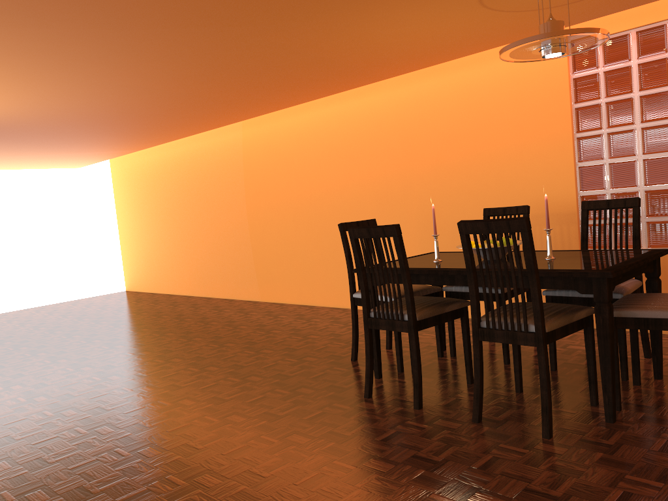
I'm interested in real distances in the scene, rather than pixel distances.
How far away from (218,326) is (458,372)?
2.45 m

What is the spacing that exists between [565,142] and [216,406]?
2.54 m

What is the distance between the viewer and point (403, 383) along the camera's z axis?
9.37 ft

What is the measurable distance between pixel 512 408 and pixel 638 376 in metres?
0.60

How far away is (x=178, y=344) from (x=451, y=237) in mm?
2139

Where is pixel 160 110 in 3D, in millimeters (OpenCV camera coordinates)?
(-1270, -1023, 4227)

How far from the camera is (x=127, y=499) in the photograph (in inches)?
75.8

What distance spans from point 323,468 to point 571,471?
813mm

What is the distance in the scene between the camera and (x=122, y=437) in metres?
2.49

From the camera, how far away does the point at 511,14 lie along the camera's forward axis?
2713 mm

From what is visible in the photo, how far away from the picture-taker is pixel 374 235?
2495mm

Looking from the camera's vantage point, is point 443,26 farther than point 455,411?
Yes

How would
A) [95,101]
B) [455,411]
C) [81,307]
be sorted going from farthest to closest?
[81,307] → [95,101] → [455,411]

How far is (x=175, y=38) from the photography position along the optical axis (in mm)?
2593

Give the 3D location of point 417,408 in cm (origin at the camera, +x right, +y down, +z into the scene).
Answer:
(36, 68, 248)

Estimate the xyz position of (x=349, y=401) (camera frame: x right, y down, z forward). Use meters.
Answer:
(0.07, 0.70, 2.67)

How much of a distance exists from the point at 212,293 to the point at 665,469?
531 cm

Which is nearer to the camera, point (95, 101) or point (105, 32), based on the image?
point (105, 32)

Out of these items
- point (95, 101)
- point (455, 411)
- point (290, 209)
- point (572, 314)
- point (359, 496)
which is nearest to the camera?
point (359, 496)

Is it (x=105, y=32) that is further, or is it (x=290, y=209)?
(x=290, y=209)

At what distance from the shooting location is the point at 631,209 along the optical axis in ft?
10.9

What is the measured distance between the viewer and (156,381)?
331cm

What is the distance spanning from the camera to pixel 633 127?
3268mm
